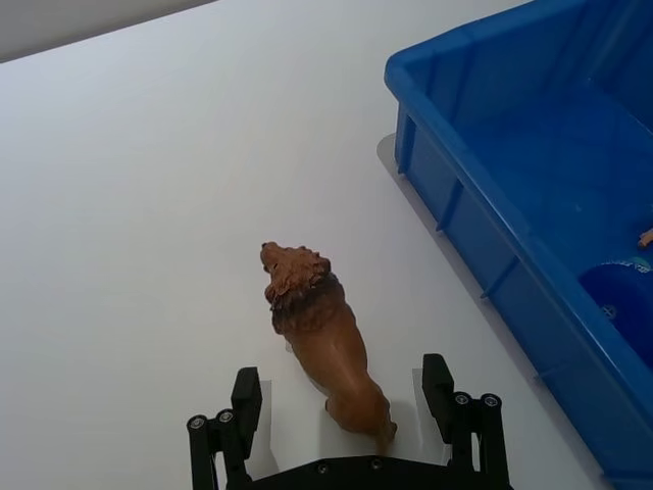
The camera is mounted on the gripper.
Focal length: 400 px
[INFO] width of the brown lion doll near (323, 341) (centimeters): 2.6
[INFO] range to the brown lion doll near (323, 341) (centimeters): 15.0
